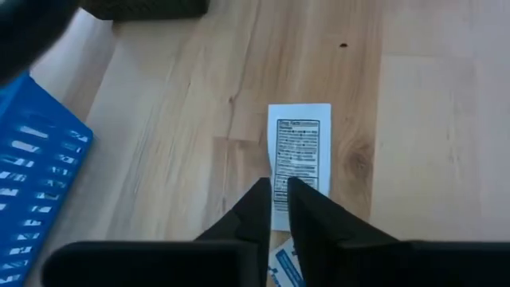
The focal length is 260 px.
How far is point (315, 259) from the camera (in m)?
0.07
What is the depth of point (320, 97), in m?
0.14
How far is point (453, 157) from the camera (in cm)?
12.0
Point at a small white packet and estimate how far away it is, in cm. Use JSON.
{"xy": [298, 120], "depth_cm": 14.0}
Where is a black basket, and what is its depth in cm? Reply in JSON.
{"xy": [119, 13], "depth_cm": 18.0}
